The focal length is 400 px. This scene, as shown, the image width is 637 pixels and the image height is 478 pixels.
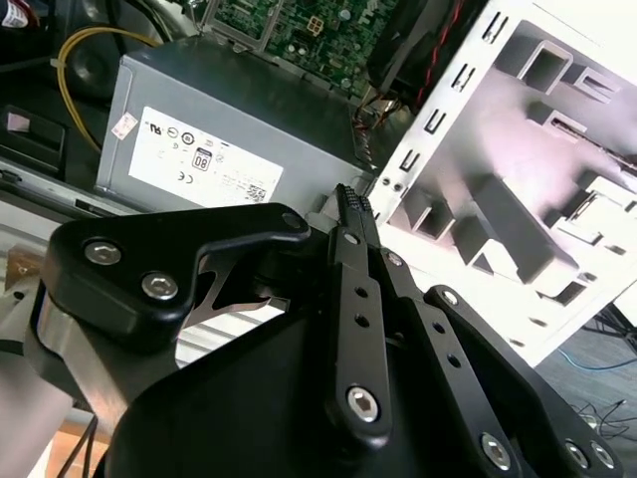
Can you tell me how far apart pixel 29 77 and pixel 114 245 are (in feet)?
1.13

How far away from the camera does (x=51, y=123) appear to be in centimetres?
21.2

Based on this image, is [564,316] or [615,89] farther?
[564,316]

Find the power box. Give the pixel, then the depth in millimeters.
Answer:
(230, 119), 203 millimeters

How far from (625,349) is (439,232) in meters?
1.86

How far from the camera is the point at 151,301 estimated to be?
70mm

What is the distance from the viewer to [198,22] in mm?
301

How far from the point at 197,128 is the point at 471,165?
265 millimetres

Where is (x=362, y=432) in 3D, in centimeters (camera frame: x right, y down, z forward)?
(0.7, 2.9, 5.9)

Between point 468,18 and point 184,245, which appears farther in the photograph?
point 468,18

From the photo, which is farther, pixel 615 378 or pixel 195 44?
pixel 615 378

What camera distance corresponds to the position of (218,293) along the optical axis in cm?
10.2

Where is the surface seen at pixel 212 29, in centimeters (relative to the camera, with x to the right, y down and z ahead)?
(-8.0, -15.8, 29.8)

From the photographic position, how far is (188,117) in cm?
20.3

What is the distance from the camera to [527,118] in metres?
0.34

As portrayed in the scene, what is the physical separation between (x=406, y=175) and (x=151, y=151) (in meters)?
0.14

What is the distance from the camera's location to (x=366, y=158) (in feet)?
0.76

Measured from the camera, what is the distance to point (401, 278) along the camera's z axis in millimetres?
117
